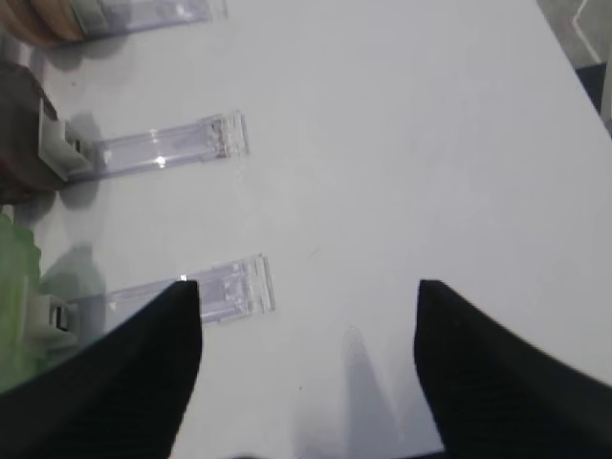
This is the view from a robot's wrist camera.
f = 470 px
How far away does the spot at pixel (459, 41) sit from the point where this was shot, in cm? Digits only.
39.8

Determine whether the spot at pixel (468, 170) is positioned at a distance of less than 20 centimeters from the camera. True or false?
false

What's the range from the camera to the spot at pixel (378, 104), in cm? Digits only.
37.7

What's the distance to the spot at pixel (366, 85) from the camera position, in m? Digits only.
0.385

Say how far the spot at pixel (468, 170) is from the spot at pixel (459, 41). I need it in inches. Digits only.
4.9

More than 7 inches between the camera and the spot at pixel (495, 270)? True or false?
true

